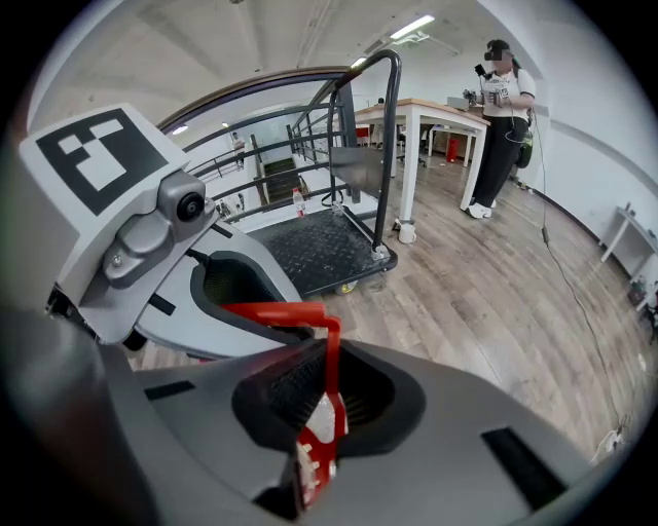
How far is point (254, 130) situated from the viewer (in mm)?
4761

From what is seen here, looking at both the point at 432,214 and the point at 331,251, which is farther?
the point at 432,214

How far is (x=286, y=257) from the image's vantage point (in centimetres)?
66.9

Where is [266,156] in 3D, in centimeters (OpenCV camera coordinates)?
(-266.4, -437.4, 536.0)

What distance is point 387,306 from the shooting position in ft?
2.052

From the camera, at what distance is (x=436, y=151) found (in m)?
3.390

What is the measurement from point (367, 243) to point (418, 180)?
1771 millimetres

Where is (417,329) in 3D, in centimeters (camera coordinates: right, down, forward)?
(33.7, 26.0, 53.2)

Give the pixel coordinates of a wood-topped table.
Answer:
(437, 108)

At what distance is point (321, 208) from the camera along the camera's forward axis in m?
1.142

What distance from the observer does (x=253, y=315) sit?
9.4 centimetres

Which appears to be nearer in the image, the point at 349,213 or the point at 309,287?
the point at 309,287

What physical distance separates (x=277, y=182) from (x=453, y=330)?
19.875ft

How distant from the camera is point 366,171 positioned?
447 millimetres

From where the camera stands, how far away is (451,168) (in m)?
2.180

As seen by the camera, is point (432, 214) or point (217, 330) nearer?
point (217, 330)

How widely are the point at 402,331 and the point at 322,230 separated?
1.935 ft

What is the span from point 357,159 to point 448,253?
2.418 feet
